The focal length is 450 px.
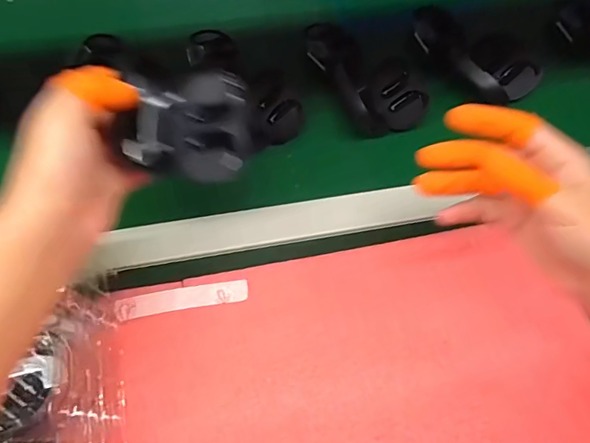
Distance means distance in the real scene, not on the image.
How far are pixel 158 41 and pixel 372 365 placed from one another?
44.8cm

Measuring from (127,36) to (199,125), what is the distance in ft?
0.92

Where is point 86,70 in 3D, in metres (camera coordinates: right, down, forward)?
(-0.145, -0.105, 0.325)

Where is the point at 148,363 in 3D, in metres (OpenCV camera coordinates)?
(-0.122, 0.119, 0.388)

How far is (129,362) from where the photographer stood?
1.272 feet

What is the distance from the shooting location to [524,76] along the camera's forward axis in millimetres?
512

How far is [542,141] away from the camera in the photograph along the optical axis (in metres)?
0.28

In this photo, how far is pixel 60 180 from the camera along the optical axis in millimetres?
263

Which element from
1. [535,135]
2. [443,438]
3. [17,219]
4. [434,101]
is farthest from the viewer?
[434,101]

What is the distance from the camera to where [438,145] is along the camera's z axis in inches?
12.10

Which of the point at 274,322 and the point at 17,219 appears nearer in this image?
the point at 17,219

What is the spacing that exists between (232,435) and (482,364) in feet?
0.70

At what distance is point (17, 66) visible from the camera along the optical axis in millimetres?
524

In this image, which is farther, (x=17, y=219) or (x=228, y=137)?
(x=228, y=137)

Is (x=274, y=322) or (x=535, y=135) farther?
(x=274, y=322)

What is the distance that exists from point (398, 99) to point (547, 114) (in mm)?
280

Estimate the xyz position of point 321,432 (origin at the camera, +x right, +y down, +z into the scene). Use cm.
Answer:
(2.2, 16.7, 35.5)

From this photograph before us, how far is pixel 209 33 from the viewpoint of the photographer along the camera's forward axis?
555 millimetres

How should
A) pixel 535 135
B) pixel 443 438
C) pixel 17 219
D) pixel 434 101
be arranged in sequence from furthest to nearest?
pixel 434 101 → pixel 443 438 → pixel 535 135 → pixel 17 219

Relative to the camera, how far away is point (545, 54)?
1.999 feet

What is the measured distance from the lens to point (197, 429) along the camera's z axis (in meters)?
0.37

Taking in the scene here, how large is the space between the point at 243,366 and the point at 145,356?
8.4cm

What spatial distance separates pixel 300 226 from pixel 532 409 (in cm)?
25.5
